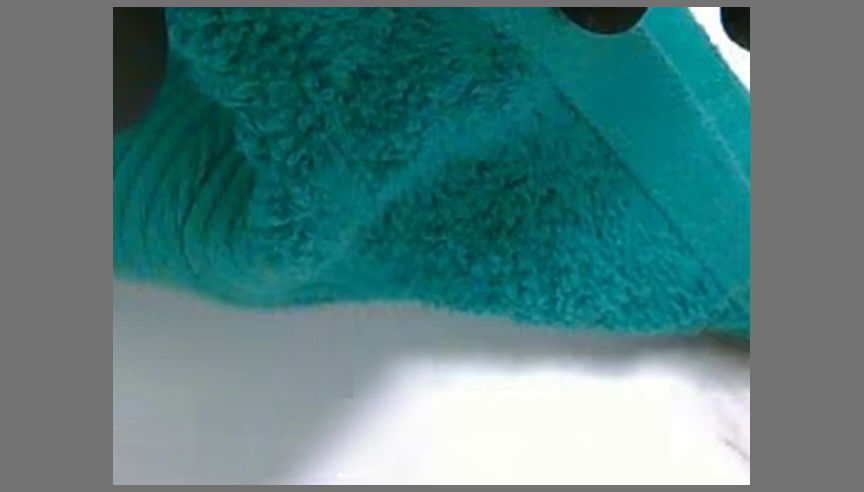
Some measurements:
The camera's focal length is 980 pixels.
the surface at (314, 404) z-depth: 19.0 cm
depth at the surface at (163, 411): 16.9 cm
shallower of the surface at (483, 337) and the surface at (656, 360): the surface at (483, 337)
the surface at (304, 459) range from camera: 18.3 cm
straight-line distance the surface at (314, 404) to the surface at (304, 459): 1.1 cm
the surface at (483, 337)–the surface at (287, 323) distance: 5.2 cm
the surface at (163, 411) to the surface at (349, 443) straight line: 3.8 cm
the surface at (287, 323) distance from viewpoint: 19.4 cm
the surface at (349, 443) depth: 19.1 cm
